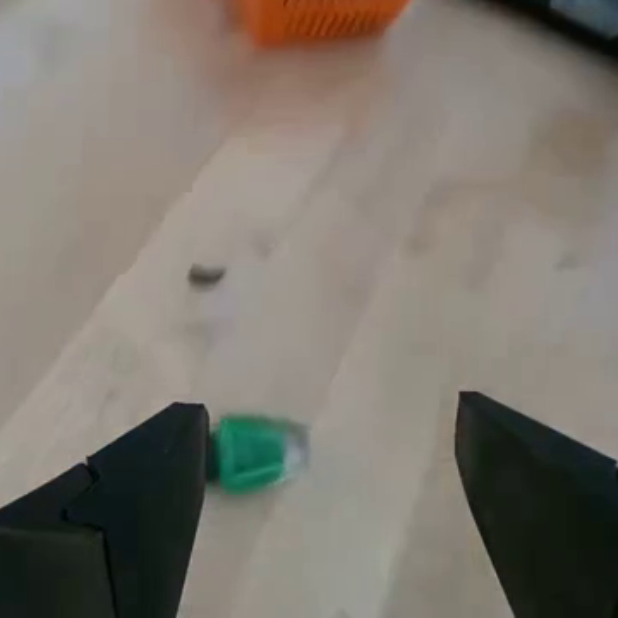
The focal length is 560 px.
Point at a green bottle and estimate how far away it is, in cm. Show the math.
Pixel: (251, 450)
Edges: (260, 416), (260, 490)
Size in pixels = 490 - 416 = 74 px
Physical size ~ 2.5 cm
Distance from the camera = focal length * physical size / size in pixels = 560 * 2.5 / 74 = 18.9 cm
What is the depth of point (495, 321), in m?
0.249
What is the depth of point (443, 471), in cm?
21.0
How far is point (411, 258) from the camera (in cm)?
25.6
